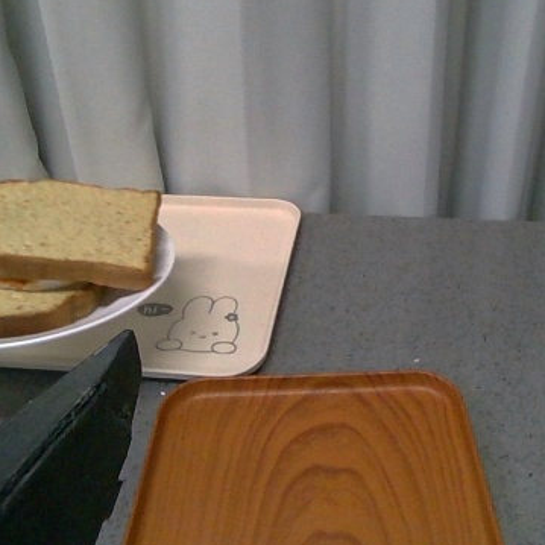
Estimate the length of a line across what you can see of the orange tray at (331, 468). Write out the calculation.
True span ≈ 22.1 cm
Opposite edges: (144, 469), (481, 469)
Span in pixels = 481 − 144 = 337 px
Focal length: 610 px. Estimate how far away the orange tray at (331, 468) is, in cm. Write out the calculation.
Depth = focal length × true span ÷ span in pixels = 610 × 22.1 ÷ 337 = 40.0 cm
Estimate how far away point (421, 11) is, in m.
0.572
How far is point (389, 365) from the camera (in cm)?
48.3
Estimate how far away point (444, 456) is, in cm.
40.7
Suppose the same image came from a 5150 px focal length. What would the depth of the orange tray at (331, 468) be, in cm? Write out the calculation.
Depth = focal length × true span ÷ span in pixels = 5150 × 22.1 ÷ 337 = 337.7 cm
